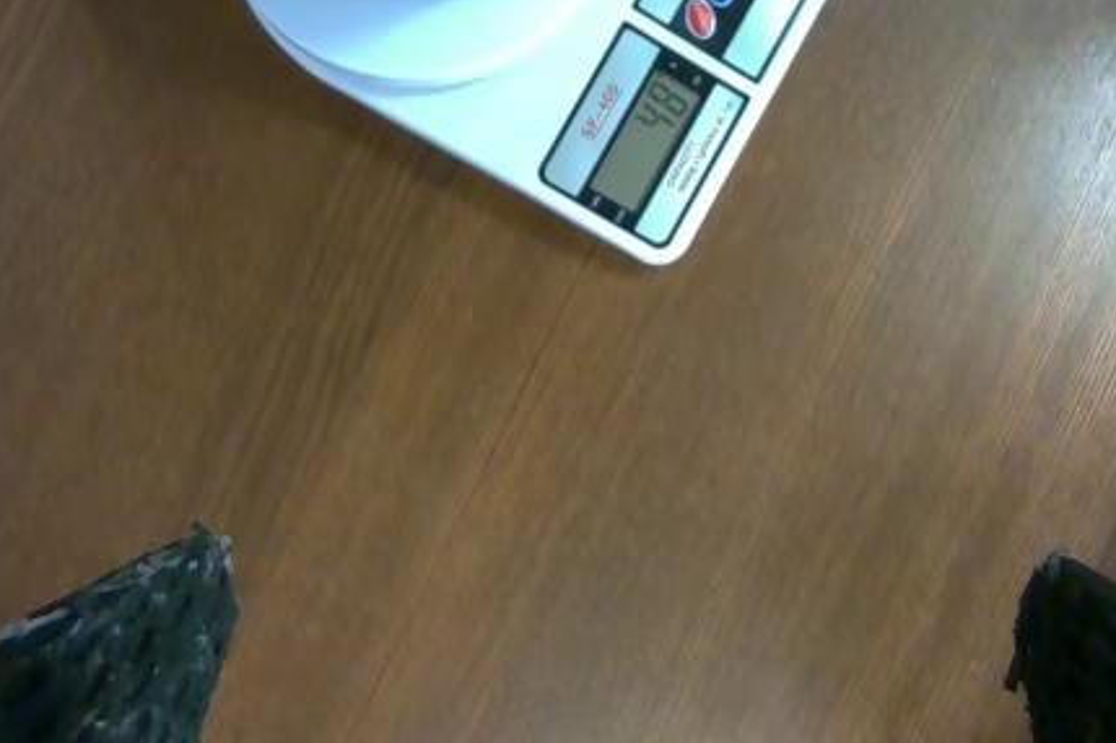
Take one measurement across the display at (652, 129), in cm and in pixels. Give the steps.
True size ≈ 5.2 cm
Edges: (612, 202), (679, 82)
Size in the image = √((679 - 612)² + (202 - 82)²) = 137 px
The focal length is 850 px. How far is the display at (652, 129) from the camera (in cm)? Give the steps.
Distance from the camera = focal length · true size / size in the image = 850 · 5.2 / 137 = 32.3 cm
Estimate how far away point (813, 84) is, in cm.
33.9
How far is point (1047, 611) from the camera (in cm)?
9.4
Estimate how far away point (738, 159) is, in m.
0.34
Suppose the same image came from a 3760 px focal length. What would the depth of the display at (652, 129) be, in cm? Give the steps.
Distance from the camera = focal length · true size / size in the image = 3760 · 5.2 / 137 = 142.7 cm
